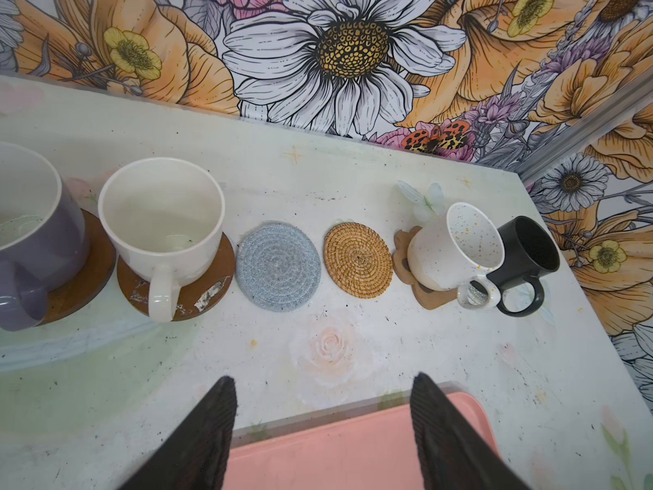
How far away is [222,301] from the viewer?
0.30 meters

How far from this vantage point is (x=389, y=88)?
449 millimetres

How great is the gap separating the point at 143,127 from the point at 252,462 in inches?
14.99

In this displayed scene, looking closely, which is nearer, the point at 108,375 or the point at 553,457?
the point at 108,375

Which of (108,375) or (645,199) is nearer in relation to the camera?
(108,375)

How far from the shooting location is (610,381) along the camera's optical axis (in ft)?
1.55

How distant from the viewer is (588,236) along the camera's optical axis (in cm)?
60.9

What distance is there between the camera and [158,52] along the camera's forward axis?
0.35 metres

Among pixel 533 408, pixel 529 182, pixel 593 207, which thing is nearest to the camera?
pixel 533 408

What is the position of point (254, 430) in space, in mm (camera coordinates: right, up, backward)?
(-67, -161, -260)

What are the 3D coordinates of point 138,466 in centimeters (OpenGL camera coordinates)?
(-14.9, -16.4, -22.2)

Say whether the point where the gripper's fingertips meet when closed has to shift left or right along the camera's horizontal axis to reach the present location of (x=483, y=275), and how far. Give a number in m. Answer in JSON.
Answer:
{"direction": "right", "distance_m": 0.191}

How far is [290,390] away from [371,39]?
1.410 feet

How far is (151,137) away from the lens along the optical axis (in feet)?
1.15

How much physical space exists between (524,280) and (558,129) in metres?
0.44

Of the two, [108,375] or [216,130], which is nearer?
[108,375]

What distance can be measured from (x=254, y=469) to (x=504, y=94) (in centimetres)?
64.3

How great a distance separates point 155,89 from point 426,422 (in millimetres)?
489

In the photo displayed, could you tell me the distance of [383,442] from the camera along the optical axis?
0.967ft

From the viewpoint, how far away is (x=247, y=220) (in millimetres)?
351

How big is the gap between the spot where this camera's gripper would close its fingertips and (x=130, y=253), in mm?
168

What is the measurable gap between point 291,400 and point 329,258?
0.16 metres

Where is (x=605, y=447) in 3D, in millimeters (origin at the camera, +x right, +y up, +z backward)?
(399, -271, -406)

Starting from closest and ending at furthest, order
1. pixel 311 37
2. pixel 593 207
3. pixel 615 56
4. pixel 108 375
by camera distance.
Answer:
pixel 108 375 → pixel 311 37 → pixel 615 56 → pixel 593 207

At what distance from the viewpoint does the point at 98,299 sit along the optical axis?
258mm

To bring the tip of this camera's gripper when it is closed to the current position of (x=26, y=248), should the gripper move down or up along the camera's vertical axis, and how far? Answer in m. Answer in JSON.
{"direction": "up", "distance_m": 0.046}

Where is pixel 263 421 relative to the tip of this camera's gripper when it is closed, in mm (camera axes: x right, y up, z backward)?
(-58, -108, -170)
